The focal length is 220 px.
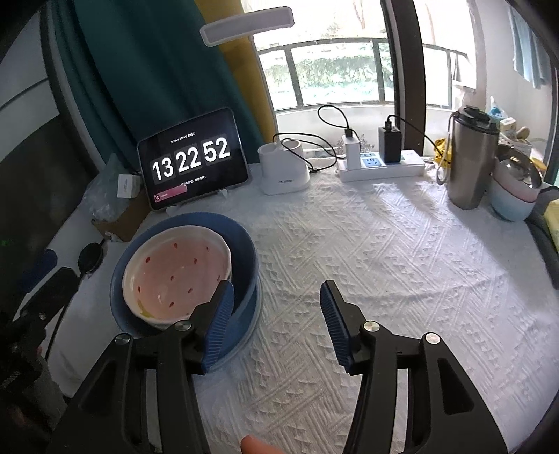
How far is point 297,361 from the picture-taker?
19.3 cm

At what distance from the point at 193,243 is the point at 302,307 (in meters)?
0.147

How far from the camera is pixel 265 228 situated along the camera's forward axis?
1.140 ft

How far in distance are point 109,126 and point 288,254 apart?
22.47 inches

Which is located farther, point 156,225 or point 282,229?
point 282,229

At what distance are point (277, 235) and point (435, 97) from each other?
85.82 inches

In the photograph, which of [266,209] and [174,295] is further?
[266,209]

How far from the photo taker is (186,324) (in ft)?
0.246

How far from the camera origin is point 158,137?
406 mm

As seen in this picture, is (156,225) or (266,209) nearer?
(156,225)

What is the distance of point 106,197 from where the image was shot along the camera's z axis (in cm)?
35.1

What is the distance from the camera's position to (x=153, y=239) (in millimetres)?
217

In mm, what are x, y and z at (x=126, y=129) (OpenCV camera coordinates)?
(-426, -280, 456)

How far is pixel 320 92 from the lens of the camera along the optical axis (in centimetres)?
160.8

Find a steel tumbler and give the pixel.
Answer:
[470, 160]

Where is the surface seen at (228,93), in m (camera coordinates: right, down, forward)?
(-0.097, -0.271, 0.365)

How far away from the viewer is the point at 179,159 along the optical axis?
42.3cm

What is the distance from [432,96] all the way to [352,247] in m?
2.131
